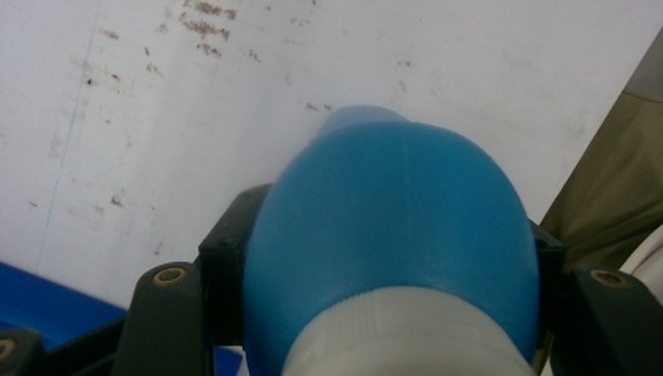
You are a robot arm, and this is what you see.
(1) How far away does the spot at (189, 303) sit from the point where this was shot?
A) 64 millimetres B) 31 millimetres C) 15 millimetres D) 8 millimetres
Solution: A) 64 millimetres
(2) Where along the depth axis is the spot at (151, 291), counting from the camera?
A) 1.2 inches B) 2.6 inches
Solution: B) 2.6 inches
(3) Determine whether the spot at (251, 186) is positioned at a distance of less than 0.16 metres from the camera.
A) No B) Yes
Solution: A) No
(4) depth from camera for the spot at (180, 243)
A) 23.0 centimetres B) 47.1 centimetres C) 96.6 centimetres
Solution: A) 23.0 centimetres
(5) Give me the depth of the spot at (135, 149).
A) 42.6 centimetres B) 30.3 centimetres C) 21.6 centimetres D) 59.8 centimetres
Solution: C) 21.6 centimetres
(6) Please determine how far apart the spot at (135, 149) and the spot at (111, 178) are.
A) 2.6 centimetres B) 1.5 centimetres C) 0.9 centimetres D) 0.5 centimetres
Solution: A) 2.6 centimetres
